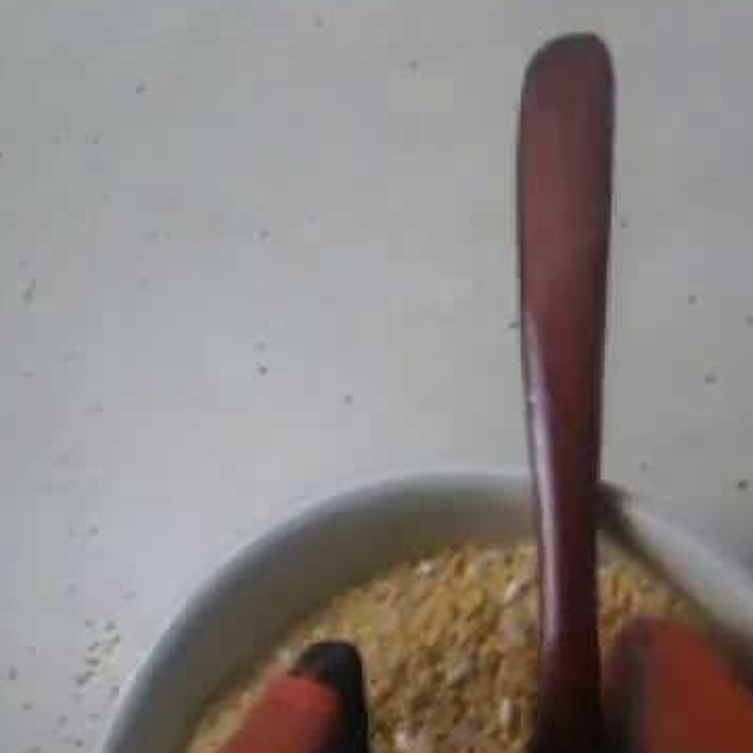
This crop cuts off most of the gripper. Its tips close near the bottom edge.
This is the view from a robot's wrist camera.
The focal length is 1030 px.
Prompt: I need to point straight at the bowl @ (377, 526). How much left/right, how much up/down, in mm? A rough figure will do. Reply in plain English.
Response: 18 mm to the left and 5 mm up to line up with the bowl.

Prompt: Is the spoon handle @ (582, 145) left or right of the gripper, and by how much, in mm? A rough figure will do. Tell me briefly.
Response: That's 10 mm to the right.

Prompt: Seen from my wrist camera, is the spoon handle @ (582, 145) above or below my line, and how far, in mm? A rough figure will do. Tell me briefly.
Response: Approximately 64 mm up.

